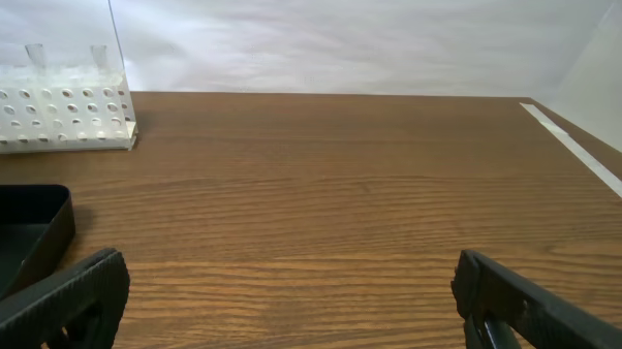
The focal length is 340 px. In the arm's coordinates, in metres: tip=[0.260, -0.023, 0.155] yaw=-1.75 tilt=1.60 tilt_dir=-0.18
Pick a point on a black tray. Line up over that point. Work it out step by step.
Black tray: at (17, 216)
Where the gripper would land: below the picture
Gap right in the picture ≈ -0.259 m
Gap up in the picture ≈ 0.153 m
Picture right, in the arm's axes = (cos(yaw), sin(yaw)) = (cos(-1.75), sin(-1.75)) = (-0.178, -0.984)
Picture up, in the arm's axes = (-sin(yaw), cos(yaw)) = (0.984, -0.178)
Move = gap right × picture right + gap up × picture up = -0.259 × (-0.178, -0.984) + 0.153 × (0.984, -0.178) = (0.197, 0.228) m
Target = tip + move = (0.260, -0.023) + (0.197, 0.228) = (0.457, 0.205) m
Length of the move = √(0.197² + 0.228²) = 0.301 m
Already lined up (within 0.02 m)? 0.301 ≥ 0.02, so no
